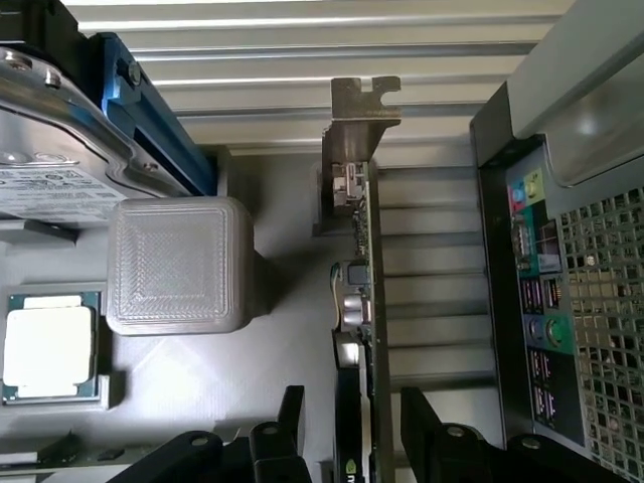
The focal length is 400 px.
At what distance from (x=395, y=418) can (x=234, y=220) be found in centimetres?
18.0

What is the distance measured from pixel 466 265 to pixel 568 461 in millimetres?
150

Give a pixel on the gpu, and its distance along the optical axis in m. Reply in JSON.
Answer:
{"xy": [365, 303], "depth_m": 0.143}

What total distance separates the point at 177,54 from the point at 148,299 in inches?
8.59

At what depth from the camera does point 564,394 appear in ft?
0.576

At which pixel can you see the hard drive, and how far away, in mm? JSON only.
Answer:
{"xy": [61, 152], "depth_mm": 113}

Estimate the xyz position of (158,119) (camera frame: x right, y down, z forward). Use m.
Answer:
(-0.052, -0.040, 0.125)

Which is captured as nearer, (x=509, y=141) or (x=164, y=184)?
(x=164, y=184)

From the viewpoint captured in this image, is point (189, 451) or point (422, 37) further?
point (422, 37)

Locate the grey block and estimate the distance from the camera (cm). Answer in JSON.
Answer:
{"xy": [176, 267], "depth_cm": 7.9}

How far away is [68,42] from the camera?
0.087m

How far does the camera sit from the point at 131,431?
0.675 feet

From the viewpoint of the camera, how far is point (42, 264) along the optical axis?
217mm

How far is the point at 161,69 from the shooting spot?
243mm

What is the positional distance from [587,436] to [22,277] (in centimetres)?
28.6

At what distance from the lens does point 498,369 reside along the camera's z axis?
20.4cm

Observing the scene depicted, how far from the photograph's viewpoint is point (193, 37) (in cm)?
24.7

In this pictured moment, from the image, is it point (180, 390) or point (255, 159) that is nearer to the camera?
point (180, 390)

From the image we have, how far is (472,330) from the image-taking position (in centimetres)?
22.3

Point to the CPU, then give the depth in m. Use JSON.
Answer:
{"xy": [50, 347], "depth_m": 0.196}

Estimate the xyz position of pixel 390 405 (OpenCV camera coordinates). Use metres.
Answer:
(0.038, 0.088, 0.218)
